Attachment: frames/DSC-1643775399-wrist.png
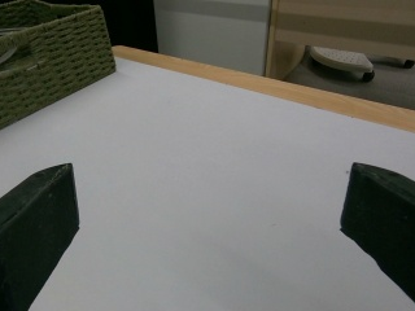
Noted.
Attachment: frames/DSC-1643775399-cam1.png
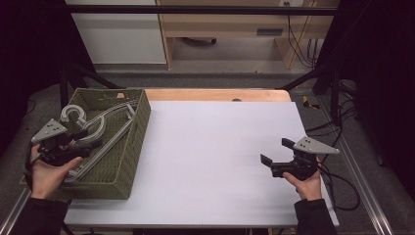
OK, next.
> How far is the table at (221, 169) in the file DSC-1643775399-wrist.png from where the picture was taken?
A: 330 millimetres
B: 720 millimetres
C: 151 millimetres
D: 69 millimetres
A
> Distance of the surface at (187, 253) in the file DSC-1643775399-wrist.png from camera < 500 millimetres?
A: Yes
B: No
A
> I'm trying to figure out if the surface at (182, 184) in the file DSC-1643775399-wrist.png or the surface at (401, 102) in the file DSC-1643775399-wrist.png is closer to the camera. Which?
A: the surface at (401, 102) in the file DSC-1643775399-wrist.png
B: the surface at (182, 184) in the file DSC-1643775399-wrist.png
B
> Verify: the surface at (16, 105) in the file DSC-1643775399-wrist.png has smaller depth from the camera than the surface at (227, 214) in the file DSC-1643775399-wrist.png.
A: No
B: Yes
A
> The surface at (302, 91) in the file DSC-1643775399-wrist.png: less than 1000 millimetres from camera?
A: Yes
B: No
A
